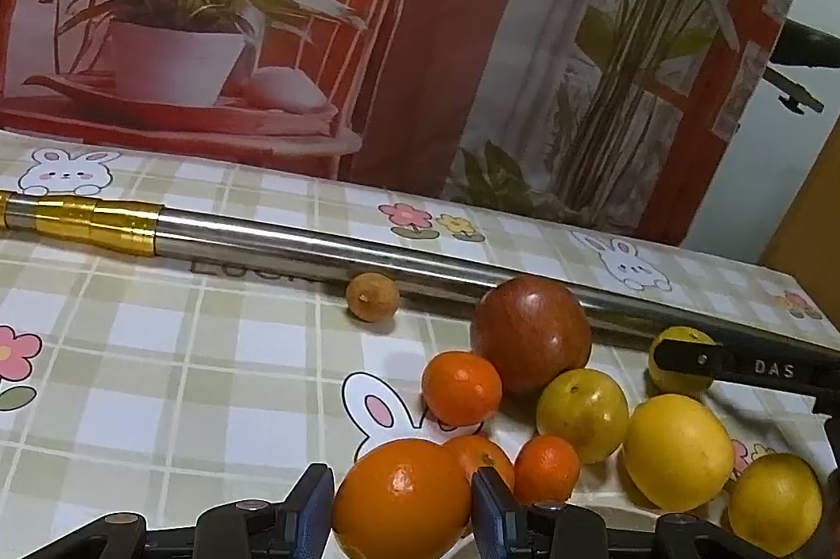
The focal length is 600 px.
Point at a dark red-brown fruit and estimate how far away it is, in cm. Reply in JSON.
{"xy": [530, 327], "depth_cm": 28.3}
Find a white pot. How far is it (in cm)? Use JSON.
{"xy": [160, 65], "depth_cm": 51.8}
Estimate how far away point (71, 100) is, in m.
0.517
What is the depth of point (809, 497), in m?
0.241
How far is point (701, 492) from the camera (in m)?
0.252
